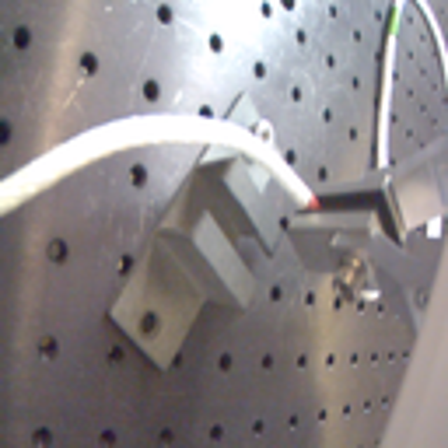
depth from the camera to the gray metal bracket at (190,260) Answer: 121 mm
